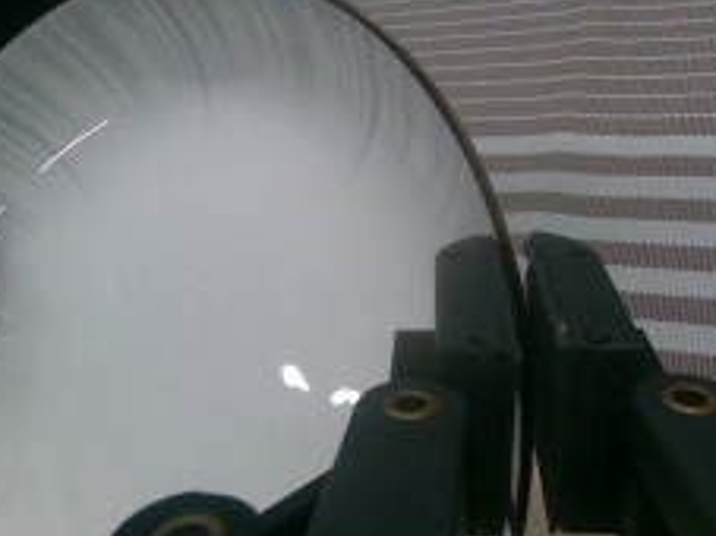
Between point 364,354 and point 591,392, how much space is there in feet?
0.29

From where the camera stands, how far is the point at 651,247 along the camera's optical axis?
10.33 inches

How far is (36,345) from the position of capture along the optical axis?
19.8 centimetres

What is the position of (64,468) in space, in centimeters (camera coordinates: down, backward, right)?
(5.2, -19.2, -7.5)

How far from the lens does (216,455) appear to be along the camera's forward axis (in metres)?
0.18

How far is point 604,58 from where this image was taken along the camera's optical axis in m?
0.33

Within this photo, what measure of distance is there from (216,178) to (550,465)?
0.410 ft

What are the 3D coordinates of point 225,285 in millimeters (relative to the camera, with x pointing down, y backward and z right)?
(4, -178, -32)

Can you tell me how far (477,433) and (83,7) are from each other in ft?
0.49

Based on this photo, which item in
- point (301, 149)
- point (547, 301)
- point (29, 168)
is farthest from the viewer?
point (29, 168)

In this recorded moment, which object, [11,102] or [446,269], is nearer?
[446,269]

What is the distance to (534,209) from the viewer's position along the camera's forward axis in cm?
29.6

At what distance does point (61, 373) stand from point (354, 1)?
1.057ft

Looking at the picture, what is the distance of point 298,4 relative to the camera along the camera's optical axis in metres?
0.15

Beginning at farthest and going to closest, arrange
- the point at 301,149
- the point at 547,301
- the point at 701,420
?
1. the point at 301,149
2. the point at 547,301
3. the point at 701,420

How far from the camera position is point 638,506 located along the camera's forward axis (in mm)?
69

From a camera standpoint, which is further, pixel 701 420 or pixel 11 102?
pixel 11 102

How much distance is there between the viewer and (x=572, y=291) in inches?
3.34

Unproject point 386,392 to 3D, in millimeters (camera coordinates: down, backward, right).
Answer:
(13, -73, 3)

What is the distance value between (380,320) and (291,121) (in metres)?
0.05

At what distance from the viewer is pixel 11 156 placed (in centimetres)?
19.0

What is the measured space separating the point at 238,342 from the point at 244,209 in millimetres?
33

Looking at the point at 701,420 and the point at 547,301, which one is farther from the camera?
the point at 547,301
